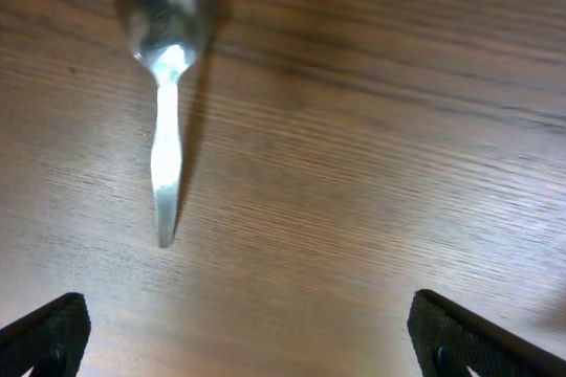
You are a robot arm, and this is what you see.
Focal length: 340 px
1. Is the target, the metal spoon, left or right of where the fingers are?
left
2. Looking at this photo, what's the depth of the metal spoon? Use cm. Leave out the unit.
10.1
